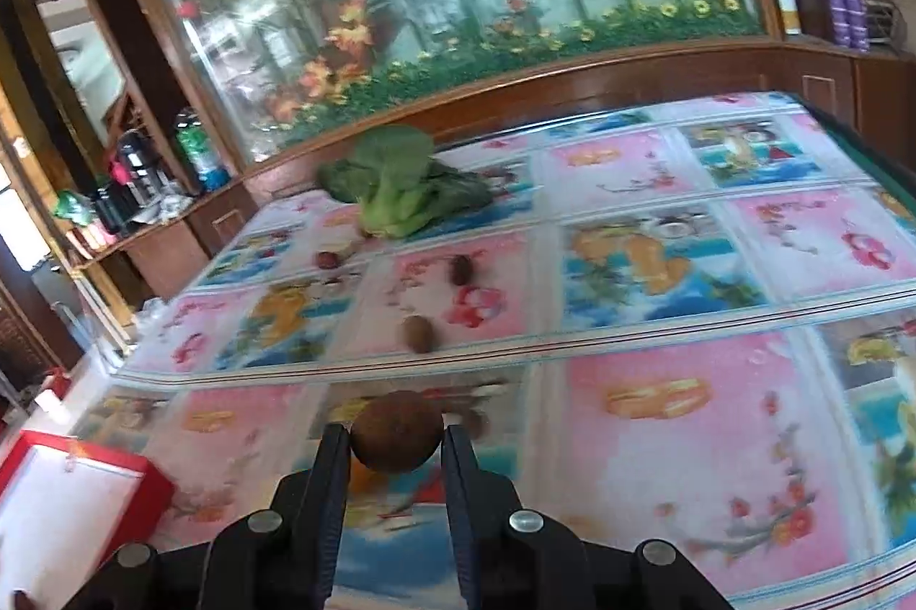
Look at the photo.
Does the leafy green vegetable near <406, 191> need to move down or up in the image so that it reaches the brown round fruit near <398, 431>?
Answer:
down
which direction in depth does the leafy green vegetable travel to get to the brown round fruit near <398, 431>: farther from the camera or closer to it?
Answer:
closer
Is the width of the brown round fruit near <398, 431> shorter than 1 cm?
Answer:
Nope.
